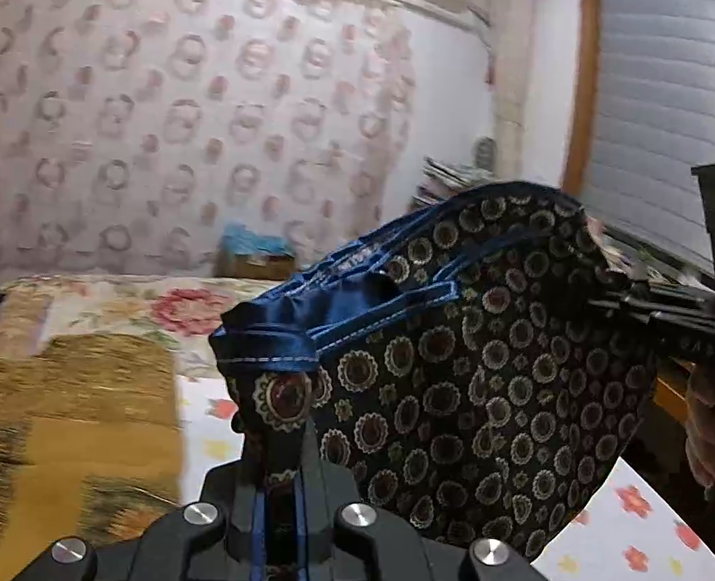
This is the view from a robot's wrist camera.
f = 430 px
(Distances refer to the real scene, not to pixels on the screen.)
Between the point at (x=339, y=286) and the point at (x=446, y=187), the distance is 86.3 in.
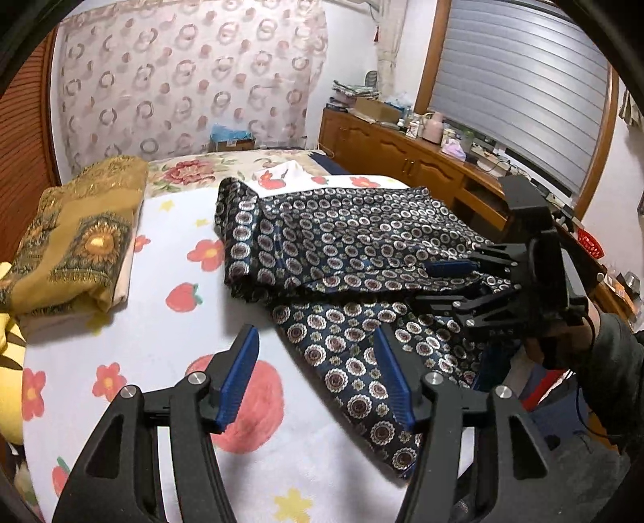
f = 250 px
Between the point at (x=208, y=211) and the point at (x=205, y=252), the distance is 3.5 in.
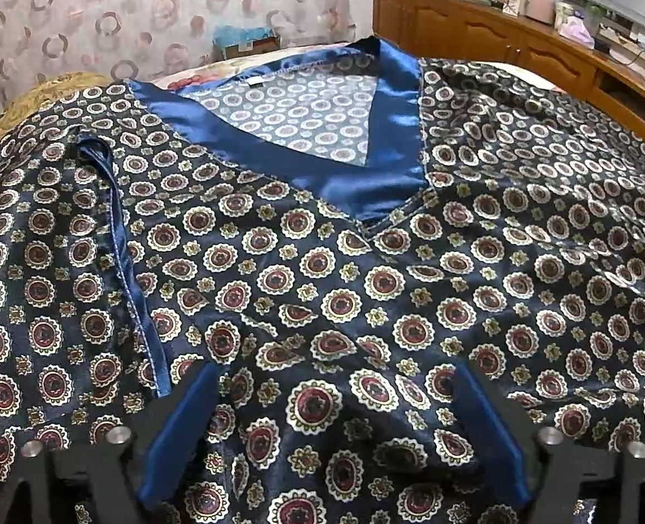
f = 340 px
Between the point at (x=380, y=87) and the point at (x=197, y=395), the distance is 11.0 in.
